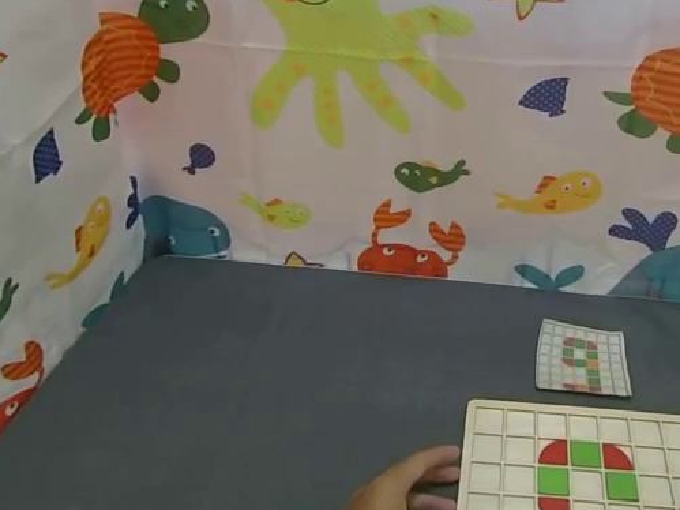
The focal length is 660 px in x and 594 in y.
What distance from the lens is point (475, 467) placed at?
24.04 inches

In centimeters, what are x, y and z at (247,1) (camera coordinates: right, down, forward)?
(-9.0, -26.8, 63.3)

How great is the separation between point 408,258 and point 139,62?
38.0 centimetres

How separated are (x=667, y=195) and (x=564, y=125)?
14.4 centimetres

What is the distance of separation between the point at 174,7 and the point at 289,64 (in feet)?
0.412

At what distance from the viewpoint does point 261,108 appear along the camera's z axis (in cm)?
71.5

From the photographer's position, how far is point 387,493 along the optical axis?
525 millimetres

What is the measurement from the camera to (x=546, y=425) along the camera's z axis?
631mm

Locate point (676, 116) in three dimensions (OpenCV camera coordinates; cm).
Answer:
(32.7, -14.7, 58.9)

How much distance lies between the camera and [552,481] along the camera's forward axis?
0.589m

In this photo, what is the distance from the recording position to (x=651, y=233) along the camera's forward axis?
0.682m

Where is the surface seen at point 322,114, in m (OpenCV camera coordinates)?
(-0.020, -0.163, 0.701)

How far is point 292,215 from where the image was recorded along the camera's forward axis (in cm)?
80.6

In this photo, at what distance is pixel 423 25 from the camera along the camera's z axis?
1.942 feet

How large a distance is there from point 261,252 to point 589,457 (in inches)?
18.15

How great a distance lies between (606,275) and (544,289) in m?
0.082

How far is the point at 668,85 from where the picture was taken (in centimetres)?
56.9
